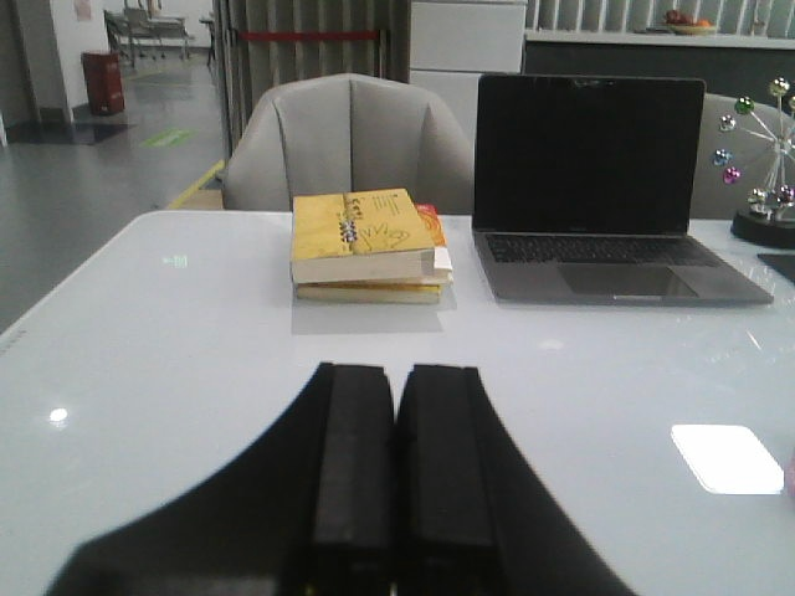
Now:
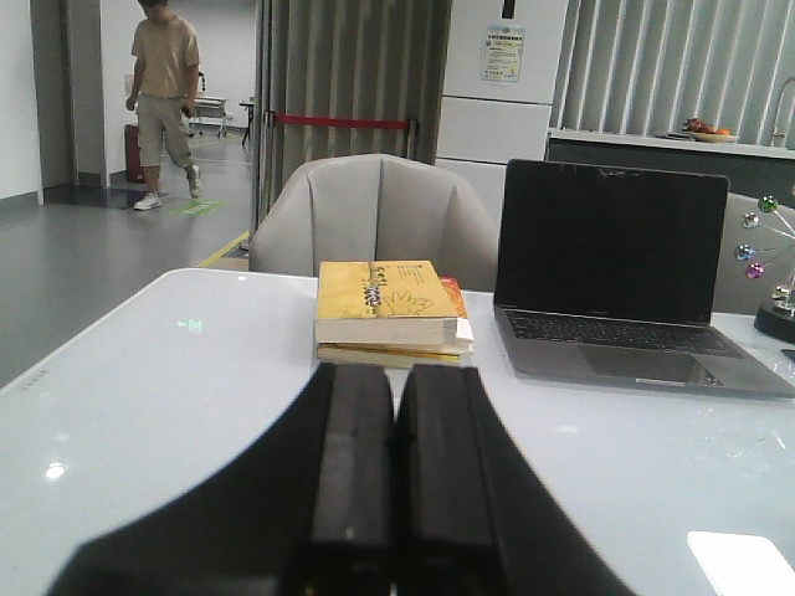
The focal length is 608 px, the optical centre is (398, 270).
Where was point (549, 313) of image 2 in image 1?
[528, 233]
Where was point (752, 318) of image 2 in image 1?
[728, 224]
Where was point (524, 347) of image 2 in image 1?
[504, 271]
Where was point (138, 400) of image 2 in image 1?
[120, 355]
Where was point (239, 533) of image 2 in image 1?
on the gripper
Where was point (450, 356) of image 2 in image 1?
[430, 287]
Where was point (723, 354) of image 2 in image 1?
[700, 264]
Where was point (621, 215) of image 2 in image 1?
[598, 128]
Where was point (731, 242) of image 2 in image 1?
[707, 148]
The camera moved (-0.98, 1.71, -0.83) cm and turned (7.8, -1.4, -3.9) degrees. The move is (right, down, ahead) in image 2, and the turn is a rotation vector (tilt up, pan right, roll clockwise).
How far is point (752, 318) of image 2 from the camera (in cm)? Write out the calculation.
Same point in image 1: (728, 224)
Lens distortion: small
Without the rotation = (728, 224) rotated by (-7.8, 1.4, 3.9) degrees = (748, 330)
Parallax in y = 330 − 318 = 12 px
Pixels from centre = 330 − 270 = 60 px
Depth = (focal length × move down − pixels from centre × move ahead) ÷ parallax = (608 × 1.71 − 60 × (-0.83)) ÷ 12 = (1039.68 − (-49.8)) ÷ 12 = 1089.48 ÷ 12 = 90.8 cm
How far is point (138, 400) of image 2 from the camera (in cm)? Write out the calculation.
Same point in image 1: (120, 355)
Lens distortion: small
Without the rotation = (120, 355) rotated by (-7.8, 1.4, 3.9) degrees = (123, 421)
Parallax in y = 421 − 400 = 21 px
Pixels from centre = 421 − 270 = 151 px
Depth = (focal length × move down − pixels from centre × move ahead) ÷ parallax = (608 × 1.71 − 151 × (-0.83)) ÷ 21 = (1039.68 − (-125.33)) ÷ 21 = 1165.01 ÷ 21 = 55.5 cm
